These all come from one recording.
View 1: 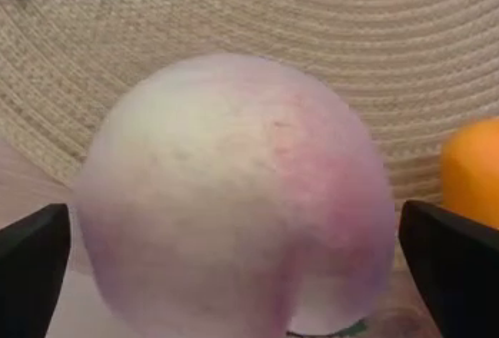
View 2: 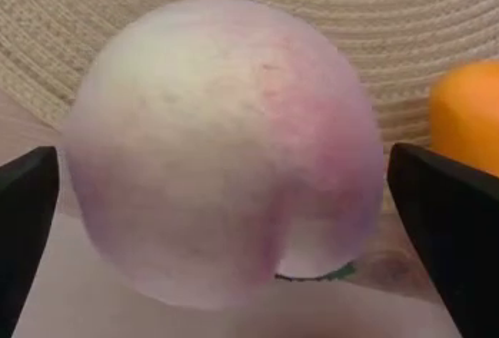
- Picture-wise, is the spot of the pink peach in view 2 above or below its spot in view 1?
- Above.
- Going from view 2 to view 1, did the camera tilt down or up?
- Up.
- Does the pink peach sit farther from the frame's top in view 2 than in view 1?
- No.
